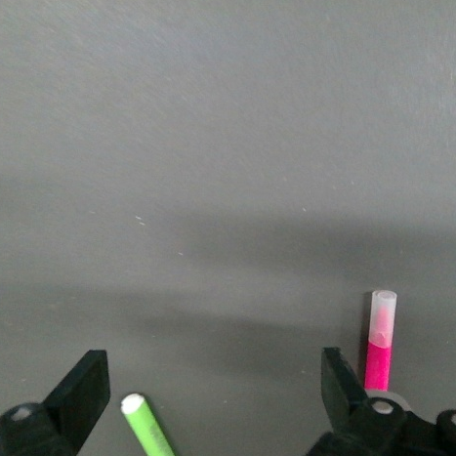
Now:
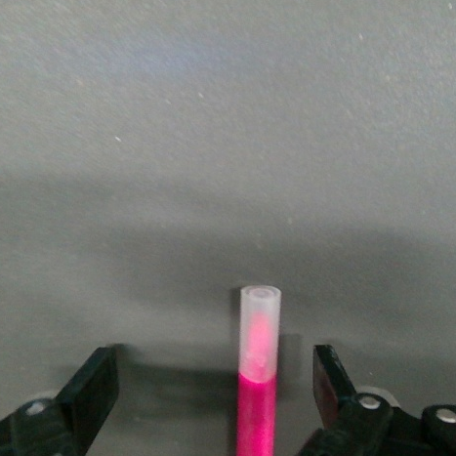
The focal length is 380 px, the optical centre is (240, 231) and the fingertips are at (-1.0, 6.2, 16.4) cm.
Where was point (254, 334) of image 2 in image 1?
[381, 320]
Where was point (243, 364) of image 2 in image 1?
[373, 337]
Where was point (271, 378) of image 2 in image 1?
[389, 346]
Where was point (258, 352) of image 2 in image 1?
[383, 330]
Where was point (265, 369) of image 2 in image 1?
[386, 340]
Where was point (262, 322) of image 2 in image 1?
[386, 313]
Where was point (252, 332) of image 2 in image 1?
[380, 319]
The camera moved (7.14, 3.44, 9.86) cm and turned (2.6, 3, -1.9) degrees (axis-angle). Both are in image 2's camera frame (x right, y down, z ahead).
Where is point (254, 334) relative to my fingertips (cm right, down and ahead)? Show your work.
Match in image 1: (381, 320)
Lens distortion: small
Corrected for the turn = (381, 320) rotated by (-2.6, -3, 1.9) degrees = (357, 341)
Disparity in x = 357 - 254 = 103 px
Pixels from centre = 357 - 240 = 117 px
Depth = (focal length * move right - pixels from centre * move ahead) / disparity = (380 * 7.14 - 117 * 9.86) / 103 = (2713.2 - 1153.62) / 103 = 1559.58 / 103 = 15.1 cm
Right of the camera = (x - centre x) * depth / focal length = (254 - 240) * 15.1 / 380 = 0.6 cm
Down from the camera = (y - centre y) * depth / focal length = (334 - 231) * 15.1 / 380 = 4.1 cm
Offset = (right, down, depth) - fingertips = (0.6, 4.1, 15.1) - (-1.0, 6.2, 16.4) = (1.6, -2.1, -1.3) cm
Between the fingers? no
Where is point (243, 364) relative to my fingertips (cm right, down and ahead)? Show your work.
Match in image 1: (373, 337)
Lens distortion: small
Corrected for the turn = (373, 337) rotated by (-2.6, -3, 1.9) degrees = (349, 358)
Disparity in x = 349 - 243 = 106 px
Pixels from centre = 349 - 240 = 109 px
Depth = (focal length * move right - pixels from centre * move ahead) / disparity = (380 * 7.14 - 109 * 9.86) / 106 = (2713.2 - 1074.74) / 106 = 1638.46 / 106 = 15.5 cm
Right of the camera = (x - centre x) * depth / focal length = (243 - 240) * 15.5 / 380 = 0.1 cm
Down from the camera = (y - centre y) * depth / focal length = (364 - 231) * 15.5 / 380 = 5.4 cm
Offset = (right, down, depth) - fingertips = (0.1, 5.4, 15.5) - (-1.0, 6.2, 16.4) = (1.1, -0.8, -0.9) cm
Between the fingers? yes
